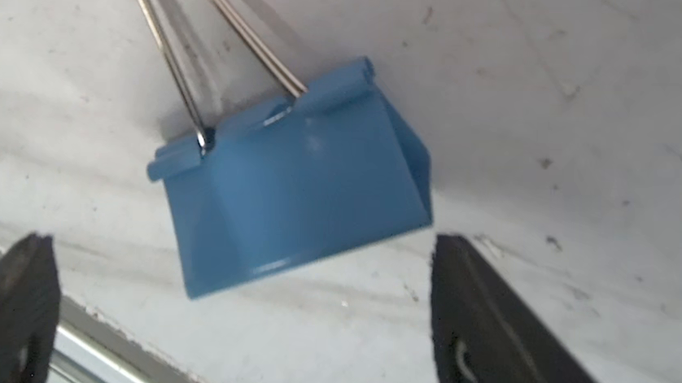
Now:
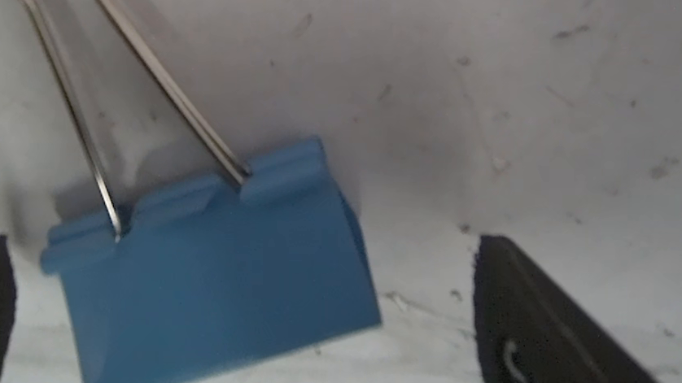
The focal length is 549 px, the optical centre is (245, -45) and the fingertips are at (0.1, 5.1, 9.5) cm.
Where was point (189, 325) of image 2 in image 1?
[263, 230]
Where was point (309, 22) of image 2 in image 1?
out of view
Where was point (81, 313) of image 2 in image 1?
[179, 215]
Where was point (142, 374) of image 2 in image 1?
[228, 267]
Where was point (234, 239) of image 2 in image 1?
[296, 150]
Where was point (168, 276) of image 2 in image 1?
[245, 186]
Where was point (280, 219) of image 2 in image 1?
[332, 130]
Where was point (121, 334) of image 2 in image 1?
[209, 232]
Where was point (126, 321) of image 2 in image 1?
[213, 221]
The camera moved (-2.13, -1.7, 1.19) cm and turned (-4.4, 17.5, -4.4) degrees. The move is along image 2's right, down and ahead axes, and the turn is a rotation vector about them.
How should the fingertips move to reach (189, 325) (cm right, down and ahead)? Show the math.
In image 1: (263, 230)
Lens distortion: small
Without the rotation = (263, 230) rotated by (4.4, -17.5, 4.4) degrees = (74, 183)
Disparity in y = 183 - 325 = -142 px
Pixels from centre = 183 - (-45) = 228 px
Depth = (focal length * move down - pixels from centre * move ahead) / disparity = (549 * (-1.7) - 228 * 1.19) / (-142) = (-933.3 - 271.32) / (-142) = -1204.62 / (-142) = 8.5 cm
Right of the camera ≈ -0.9 cm
Down from the camera ≈ 5.3 cm
From the fingertips = (right, down, depth) - fingertips = (-0.9, 5.3, 8.5) - (0.1, 5.1, 9.5) = (-1.0, 0.2, -1.0) cm
Between the fingers? yes
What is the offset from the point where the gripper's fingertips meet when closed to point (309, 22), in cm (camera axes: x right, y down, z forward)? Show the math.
In image 1: out of view, so can't triangulate
Estimated depth ≈ 8.1 cm
Right of the camera = (x - centre x) * depth / focal length = (309 - 245) * 8.1 / 549 = 0.9 cm
Down from the camera = (y - centre y) * depth / focal length = (22 - (-45)) * 8.1 / 549 = 1.0 cm
From the fingertips = (right, down, depth) - fingertips = (0.9, 1.0, 8.1) - (0.1, 5.1, 9.5) = (0.8, -4.1, -1.4) cm
Between the fingers? no
